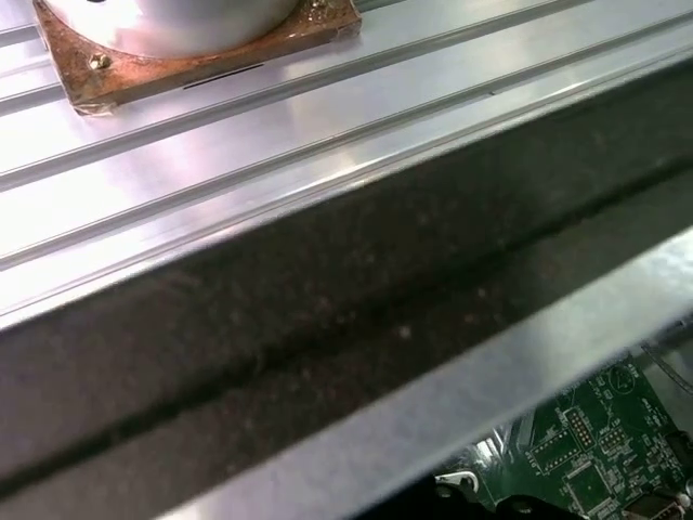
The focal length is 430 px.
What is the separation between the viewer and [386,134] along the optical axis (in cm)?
22.8

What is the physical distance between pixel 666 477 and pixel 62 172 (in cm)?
30.0

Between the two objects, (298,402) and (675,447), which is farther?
(675,447)

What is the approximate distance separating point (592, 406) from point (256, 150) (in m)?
0.196

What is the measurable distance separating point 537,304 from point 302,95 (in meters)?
0.223

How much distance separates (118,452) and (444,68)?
26.2 centimetres

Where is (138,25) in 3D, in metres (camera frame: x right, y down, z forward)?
(-0.100, -0.114, 0.202)

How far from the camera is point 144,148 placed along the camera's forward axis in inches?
8.23

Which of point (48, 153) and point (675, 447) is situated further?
point (48, 153)

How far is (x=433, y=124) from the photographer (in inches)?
9.19

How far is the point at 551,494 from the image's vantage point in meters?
0.169

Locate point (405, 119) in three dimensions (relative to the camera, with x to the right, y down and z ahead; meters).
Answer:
(0.032, -0.079, 0.232)

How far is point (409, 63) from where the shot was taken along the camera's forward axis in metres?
0.244

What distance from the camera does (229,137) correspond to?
0.216 meters

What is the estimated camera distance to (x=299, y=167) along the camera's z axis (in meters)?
0.217

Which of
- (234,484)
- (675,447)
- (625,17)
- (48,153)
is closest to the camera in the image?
(234,484)

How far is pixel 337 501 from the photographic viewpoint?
0.083ft

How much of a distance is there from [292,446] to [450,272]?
0.015m

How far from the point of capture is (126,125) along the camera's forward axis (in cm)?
21.1

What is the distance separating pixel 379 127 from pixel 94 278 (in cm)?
15.7

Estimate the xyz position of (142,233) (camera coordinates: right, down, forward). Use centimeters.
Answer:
(-9.4, -1.5, 19.7)

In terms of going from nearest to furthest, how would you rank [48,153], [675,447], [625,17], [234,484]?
[234,484] → [675,447] → [48,153] → [625,17]

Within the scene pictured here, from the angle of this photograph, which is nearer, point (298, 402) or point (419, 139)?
point (298, 402)
